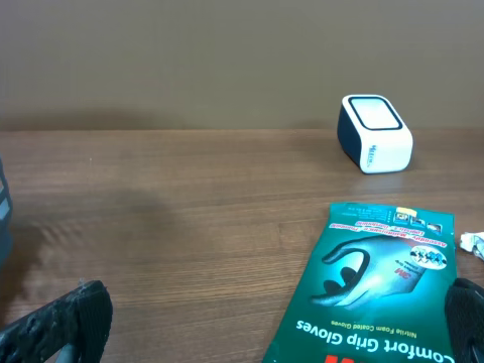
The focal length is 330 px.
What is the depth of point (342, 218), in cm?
36.6
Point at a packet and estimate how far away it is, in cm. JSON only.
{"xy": [365, 314], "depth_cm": 25.8}
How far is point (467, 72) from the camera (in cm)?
63.3
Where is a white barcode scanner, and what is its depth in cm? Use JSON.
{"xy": [374, 134], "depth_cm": 48.0}
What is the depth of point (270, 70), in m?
0.564
